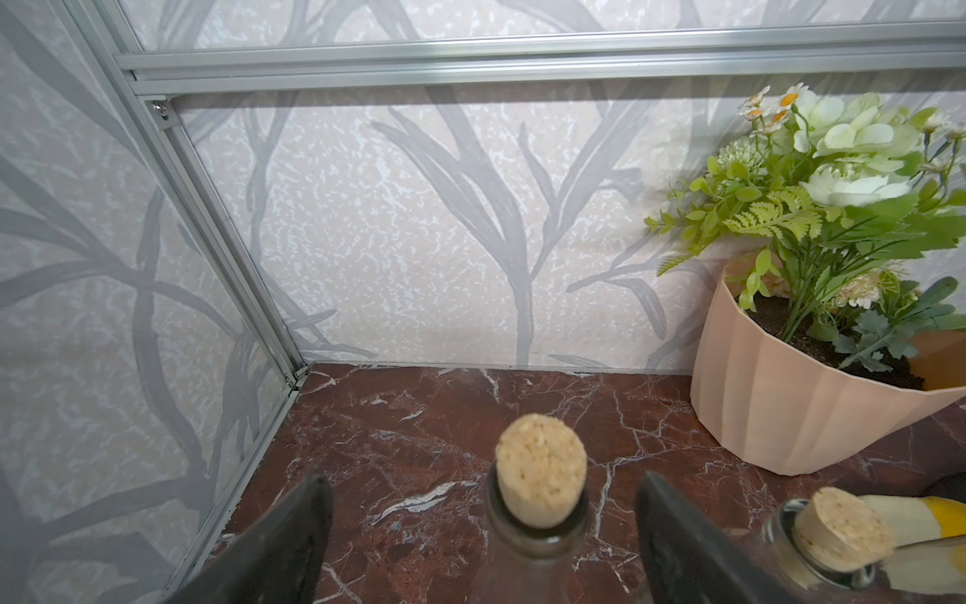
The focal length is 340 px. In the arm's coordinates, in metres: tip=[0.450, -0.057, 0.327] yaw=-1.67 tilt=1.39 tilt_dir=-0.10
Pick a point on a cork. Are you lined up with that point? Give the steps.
Cork: at (843, 535)
Spot straight below the gripper: (481, 491)
Gap right in the image ≈ 0.127 m
Gap up in the image ≈ 0.003 m
Image right, in the arm's axes = (cos(yaw), sin(yaw)) = (cos(-1.67), sin(-1.67)) = (-0.099, -0.995)
Image up, in the arm's axes = (-sin(yaw), cos(yaw)) = (0.995, -0.099)
Move = gap right × image right + gap up × image up = 0.127 × (-0.099, -0.995) + 0.003 × (0.995, -0.099) = (-0.010, -0.127) m
New position = tip + move = (0.450, -0.057) + (-0.010, -0.127) = (0.440, -0.184) m
Length of the move = √((-0.010)² + (-0.127)²) = 0.127 m
Lined up (within 0.02 m)? 0.127 ≥ 0.02, so no
